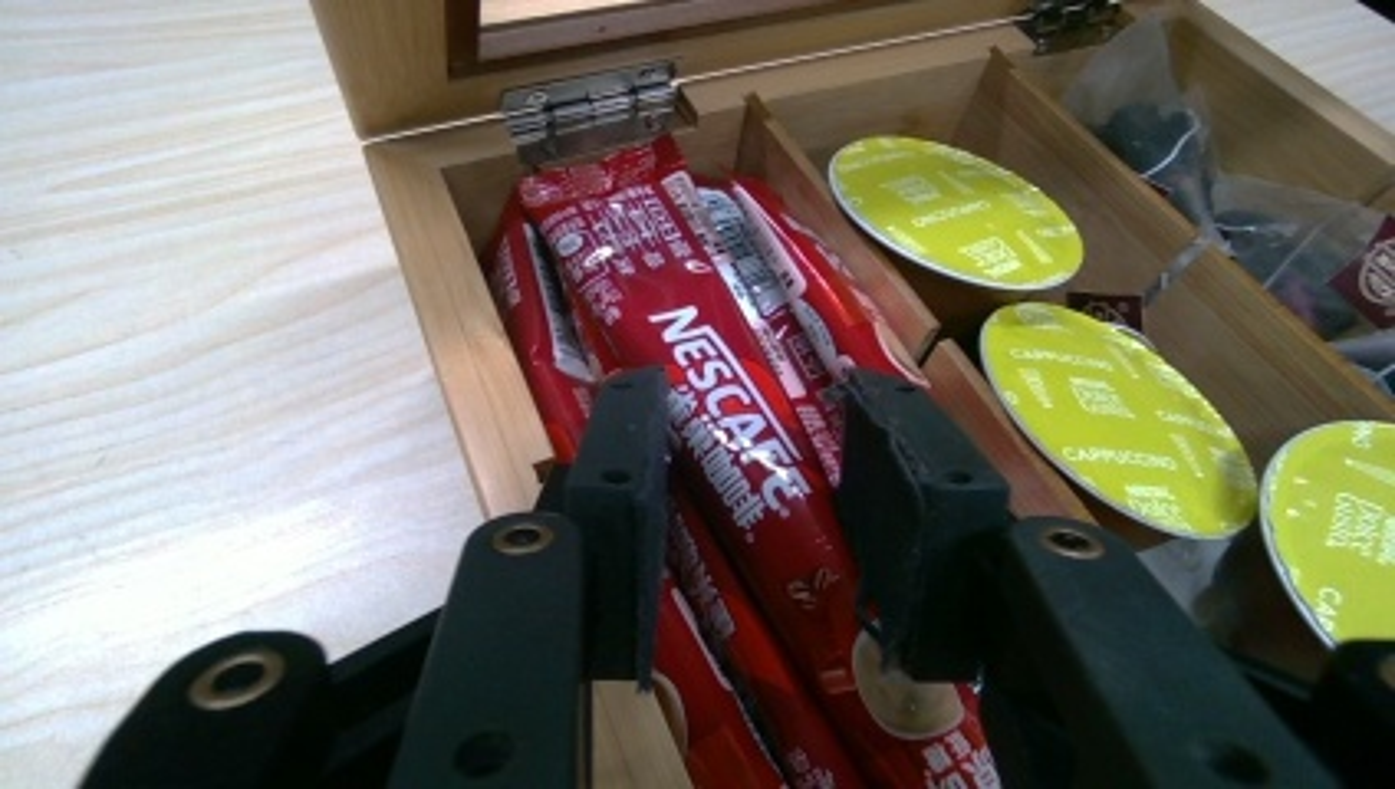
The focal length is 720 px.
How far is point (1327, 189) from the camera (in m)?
0.179
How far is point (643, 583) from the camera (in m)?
0.073
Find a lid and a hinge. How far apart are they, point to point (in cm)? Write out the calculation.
Lid: pixel (1120, 422), depth ~ 11.8 cm
Hinge: pixel (574, 116), depth ~ 14.4 cm
Offset in the image plane ~ 11.3 cm
Depth offset = 14.4 - 11.8 = 2.6 cm
Total distance = sqrt(offset in the image plane**2 + depth offset**2) = sqrt(11.3**2 + 2.6**2) = 11.6 cm
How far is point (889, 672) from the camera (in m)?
0.077
